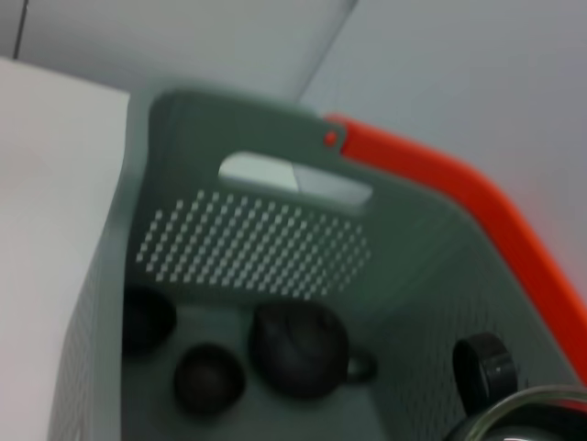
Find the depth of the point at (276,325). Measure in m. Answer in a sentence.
The depth of the point at (276,325) is 0.411 m.
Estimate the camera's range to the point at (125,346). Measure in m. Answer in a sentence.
The point at (125,346) is at a depth of 0.370 m.
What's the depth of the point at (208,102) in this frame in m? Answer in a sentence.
The range from the camera to the point at (208,102) is 0.298 m.
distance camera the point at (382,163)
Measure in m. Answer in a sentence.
The estimated depth of the point at (382,163) from the camera is 0.365 m.
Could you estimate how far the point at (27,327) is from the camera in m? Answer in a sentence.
The camera is separated from the point at (27,327) by 0.361 m.
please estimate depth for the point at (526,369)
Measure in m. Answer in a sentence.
The distance from the camera to the point at (526,369) is 0.340 m.
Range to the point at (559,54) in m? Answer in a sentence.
The depth of the point at (559,54) is 0.378 m.
